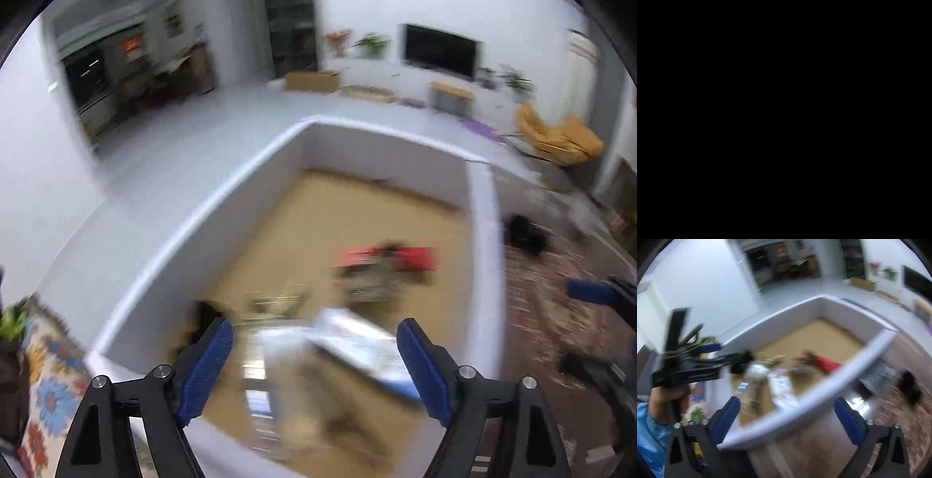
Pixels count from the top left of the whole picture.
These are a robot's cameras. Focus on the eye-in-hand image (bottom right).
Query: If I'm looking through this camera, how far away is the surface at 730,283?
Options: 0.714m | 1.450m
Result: 1.450m
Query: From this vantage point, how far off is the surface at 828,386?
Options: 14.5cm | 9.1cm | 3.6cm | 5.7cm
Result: 14.5cm
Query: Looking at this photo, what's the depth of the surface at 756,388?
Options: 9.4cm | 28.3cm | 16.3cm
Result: 28.3cm
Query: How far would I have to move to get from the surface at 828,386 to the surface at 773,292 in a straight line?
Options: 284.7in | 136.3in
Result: 136.3in
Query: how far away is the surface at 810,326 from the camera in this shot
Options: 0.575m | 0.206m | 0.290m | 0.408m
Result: 0.408m
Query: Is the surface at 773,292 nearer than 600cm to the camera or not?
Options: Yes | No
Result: Yes
